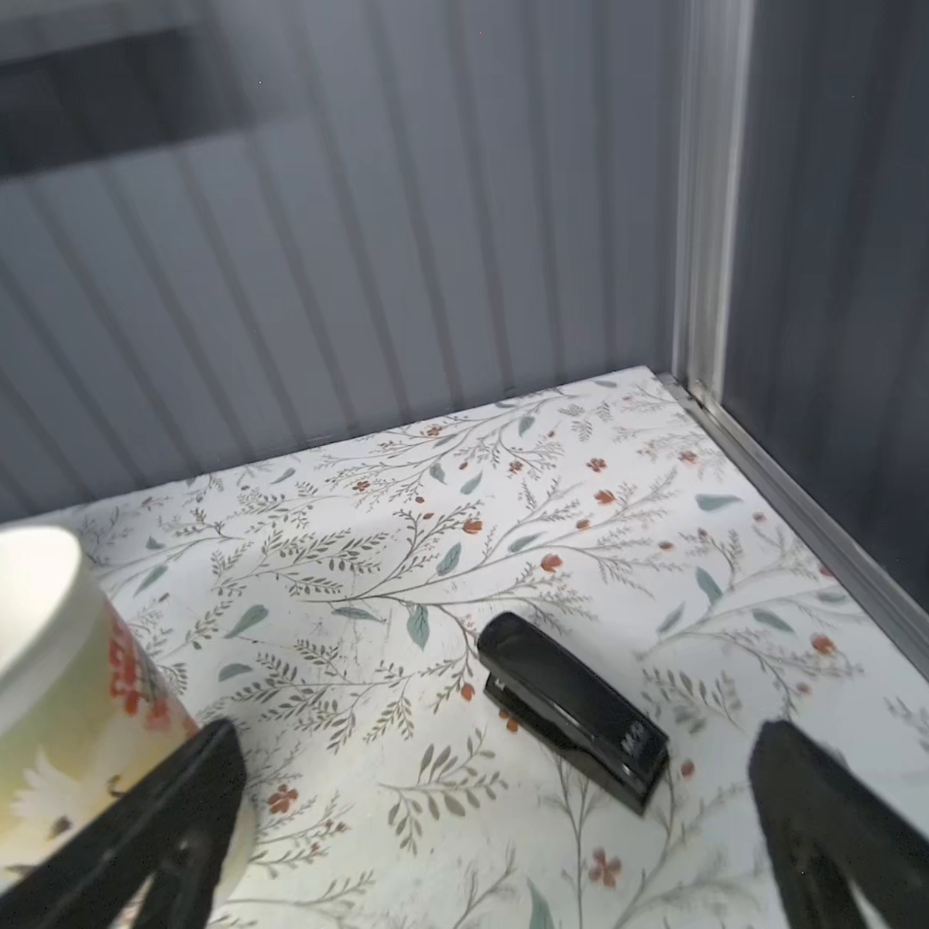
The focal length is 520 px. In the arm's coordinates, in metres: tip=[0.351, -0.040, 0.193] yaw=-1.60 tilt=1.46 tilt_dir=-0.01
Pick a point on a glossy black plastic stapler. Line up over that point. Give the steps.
Glossy black plastic stapler: at (570, 713)
Spot straight below the gripper: below the image
Error right in the image ≈ 0.008 m
Error up in the image ≈ 0.092 m
Image right, in the arm's axes = (cos(yaw), sin(yaw)) = (cos(-1.60), sin(-1.60)) = (-0.029, -1.000)
Image up, in the arm's axes = (-sin(yaw), cos(yaw)) = (1.000, -0.029)
Move = error right * image right + error up * image up = 0.008 * (-0.029, -1.000) + 0.092 * (1.000, -0.029) = (0.092, -0.011) m
Target = tip + move = (0.351, -0.040) + (0.092, -0.011) = (0.443, -0.051) m
Length of the move = sqrt(0.092^2 + (-0.011)^2) = 0.093 m
Lined up to begin with (within 0.02 m)? 0.093 >= 0.02, so no
